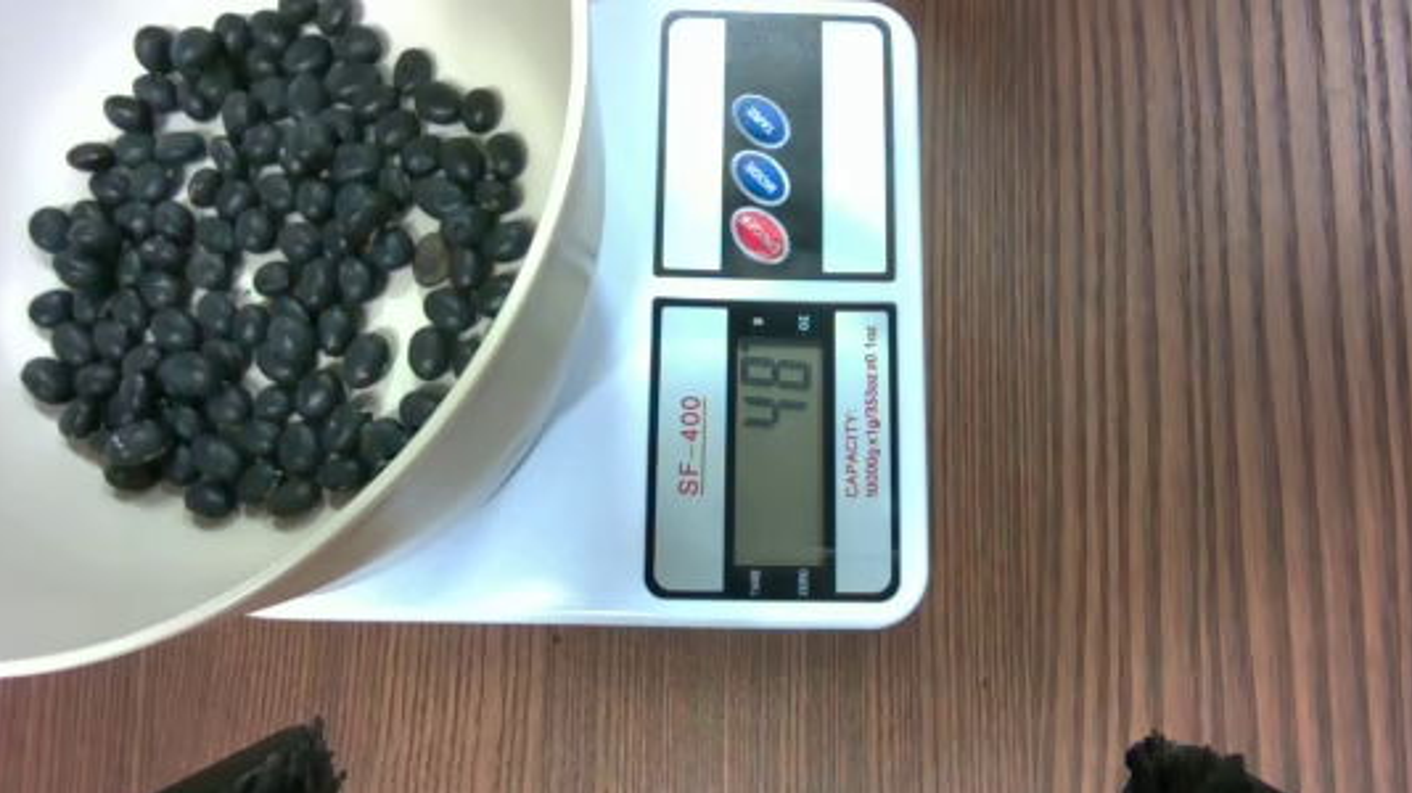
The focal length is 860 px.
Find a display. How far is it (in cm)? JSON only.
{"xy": [781, 366], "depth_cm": 19.6}
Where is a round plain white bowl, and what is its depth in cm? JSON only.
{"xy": [62, 572], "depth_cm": 15.9}
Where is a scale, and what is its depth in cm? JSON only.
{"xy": [709, 503], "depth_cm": 19.1}
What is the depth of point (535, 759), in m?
0.21
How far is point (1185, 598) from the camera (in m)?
0.20
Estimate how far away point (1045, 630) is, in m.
0.20
